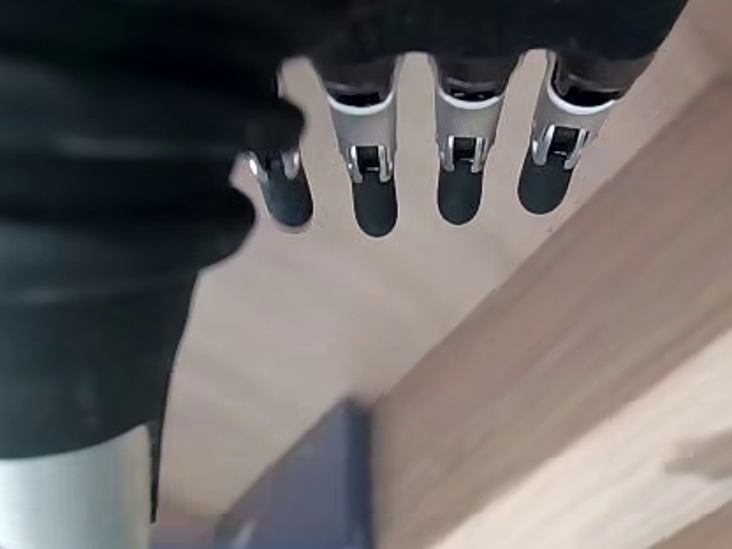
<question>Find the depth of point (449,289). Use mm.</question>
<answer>Roughly 501mm</answer>
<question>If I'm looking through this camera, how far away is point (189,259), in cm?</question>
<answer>Roughly 6.6cm</answer>
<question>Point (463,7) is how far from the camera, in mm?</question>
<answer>Roughly 76mm</answer>
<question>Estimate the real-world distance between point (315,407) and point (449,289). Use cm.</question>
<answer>Roughly 18.9cm</answer>
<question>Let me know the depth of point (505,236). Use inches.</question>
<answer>Roughly 19.0in</answer>
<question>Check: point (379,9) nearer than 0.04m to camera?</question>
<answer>No</answer>
